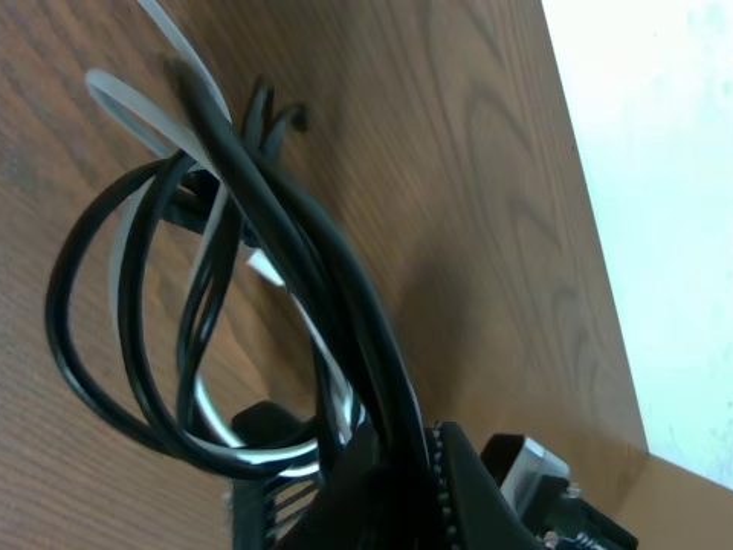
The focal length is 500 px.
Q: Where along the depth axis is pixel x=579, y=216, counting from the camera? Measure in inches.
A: 19.2in.
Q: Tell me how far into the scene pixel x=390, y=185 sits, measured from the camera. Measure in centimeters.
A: 32.2cm.
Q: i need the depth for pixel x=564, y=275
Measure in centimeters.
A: 49.6cm.
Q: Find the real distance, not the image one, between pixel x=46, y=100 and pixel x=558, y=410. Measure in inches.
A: 21.7in.
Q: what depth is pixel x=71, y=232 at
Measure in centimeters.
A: 21.5cm.
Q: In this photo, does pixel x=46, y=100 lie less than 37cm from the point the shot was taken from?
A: Yes.
